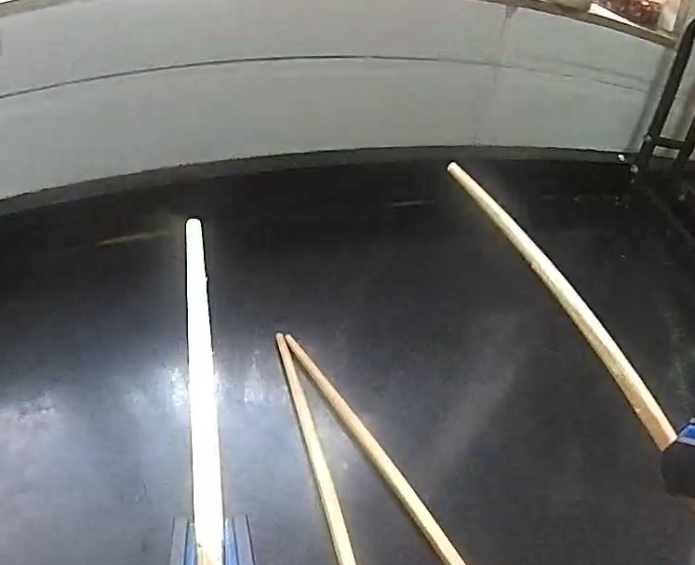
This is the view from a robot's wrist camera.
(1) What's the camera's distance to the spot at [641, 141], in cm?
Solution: That's 52.9 centimeters.
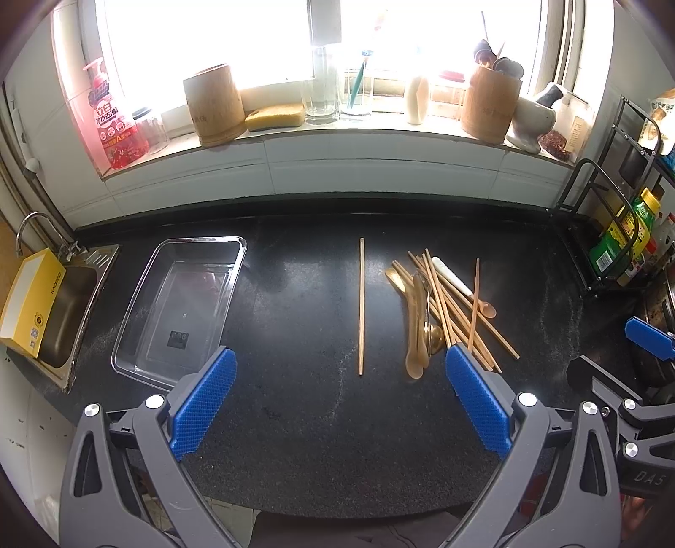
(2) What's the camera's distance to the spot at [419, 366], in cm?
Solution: That's 31.9 centimeters.
